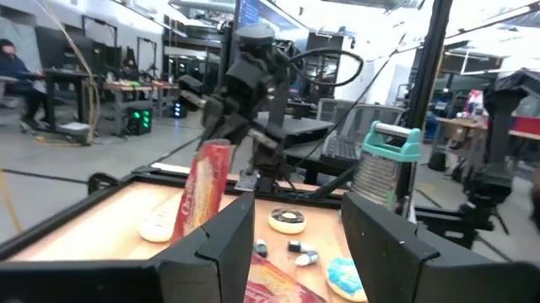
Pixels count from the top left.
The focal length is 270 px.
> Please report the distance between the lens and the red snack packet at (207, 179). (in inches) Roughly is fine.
13 in
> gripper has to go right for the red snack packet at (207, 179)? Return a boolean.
false
